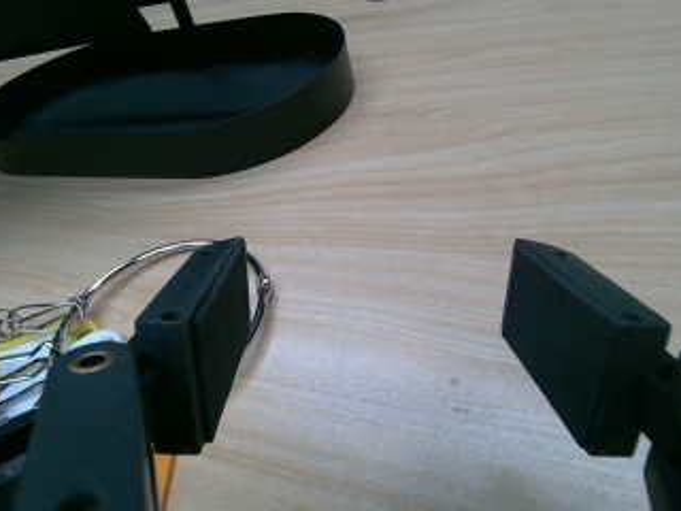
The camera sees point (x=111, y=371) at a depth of 6.4cm.
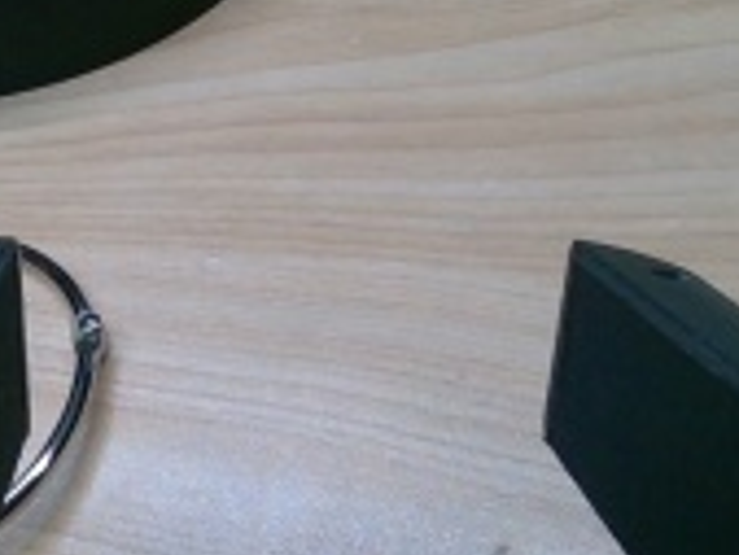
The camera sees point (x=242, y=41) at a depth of 23.8cm.
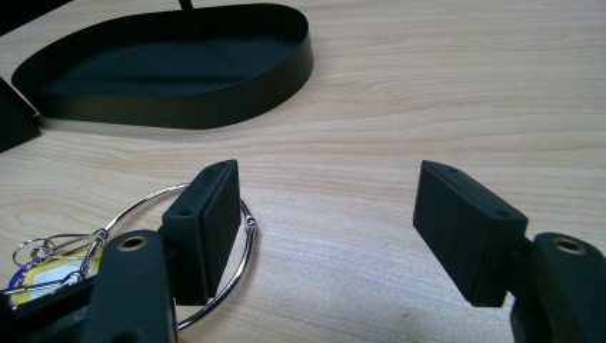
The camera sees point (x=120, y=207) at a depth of 18.6cm.
